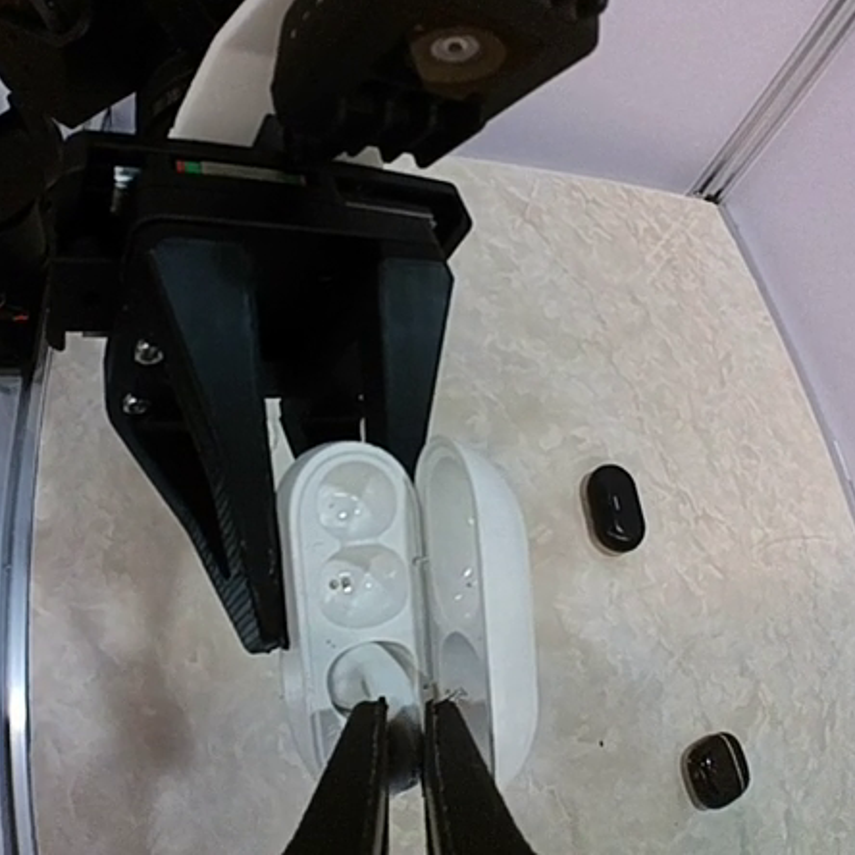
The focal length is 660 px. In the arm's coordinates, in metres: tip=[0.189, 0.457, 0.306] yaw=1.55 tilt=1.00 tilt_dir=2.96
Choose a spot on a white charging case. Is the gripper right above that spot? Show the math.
White charging case: at (407, 576)
Spot straight below the gripper: (399, 729)
Gap right in the picture ≈ 0.002 m
Gap up in the picture ≈ 0.027 m
Picture right, in the arm's axes = (cos(yaw), sin(yaw)) = (cos(1.55), sin(1.55)) = (0.021, 1.000)
Picture up, in the arm's axes = (-sin(yaw), cos(yaw)) = (-1.000, 0.021)
Move = gap right * picture right + gap up * picture up = 0.002 * (0.021, 1.000) + 0.027 * (-1.000, 0.021) = (-0.027, 0.003) m
New position = tip + move = (0.189, 0.457) + (-0.027, 0.003) = (0.162, 0.460) m
Length of the move = sqrt((-0.027)^2 + 0.003^2) = 0.027 m
Lined up (within 0.02 m)? 0.027 >= 0.02, so no
